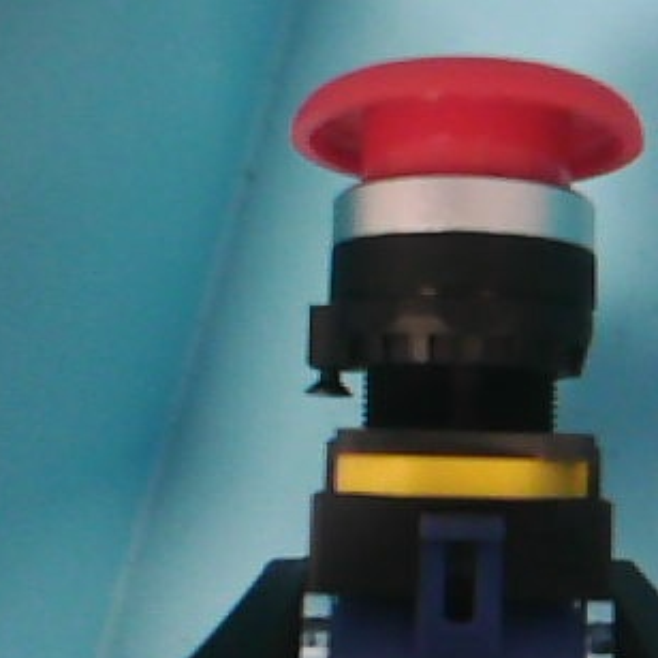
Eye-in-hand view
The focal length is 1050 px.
Does the red button surpass 0.03 metres in width?
=> No
Determine the length of the red button.
=> 0.037 metres
